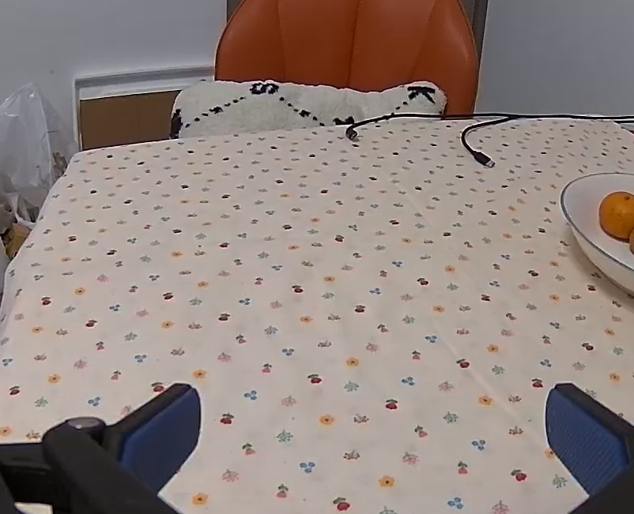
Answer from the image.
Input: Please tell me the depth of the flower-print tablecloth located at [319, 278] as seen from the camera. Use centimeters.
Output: 41.3 cm
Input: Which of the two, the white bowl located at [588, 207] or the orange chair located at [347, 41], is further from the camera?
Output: The orange chair
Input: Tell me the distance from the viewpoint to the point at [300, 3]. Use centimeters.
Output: 103.0 cm
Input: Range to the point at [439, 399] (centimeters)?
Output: 31.5 cm
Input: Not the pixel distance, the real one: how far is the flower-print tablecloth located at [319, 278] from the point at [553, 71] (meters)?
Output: 1.448 m
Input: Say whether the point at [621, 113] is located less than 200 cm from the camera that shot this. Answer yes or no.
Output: Yes
